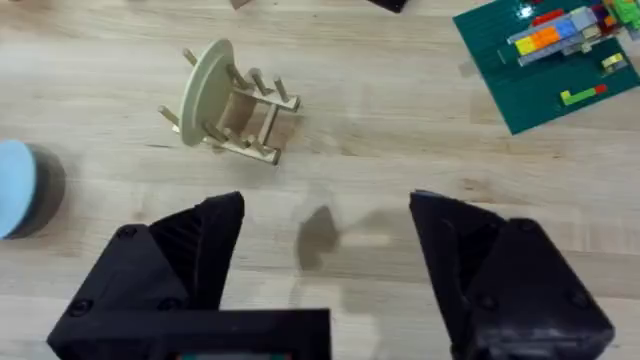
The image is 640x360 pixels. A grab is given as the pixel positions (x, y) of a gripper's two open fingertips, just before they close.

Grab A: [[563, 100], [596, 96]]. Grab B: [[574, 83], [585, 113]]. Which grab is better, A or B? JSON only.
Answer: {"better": "B", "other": "too_narrow"}

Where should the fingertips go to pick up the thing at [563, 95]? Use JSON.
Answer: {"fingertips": [[576, 85], [586, 110]]}

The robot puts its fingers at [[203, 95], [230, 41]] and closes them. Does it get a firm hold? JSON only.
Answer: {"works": false, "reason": "finger_hits_object"}

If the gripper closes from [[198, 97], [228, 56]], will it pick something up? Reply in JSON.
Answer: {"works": false, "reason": "too_narrow"}

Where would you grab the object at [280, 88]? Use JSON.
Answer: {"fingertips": [[186, 70], [230, 107]]}

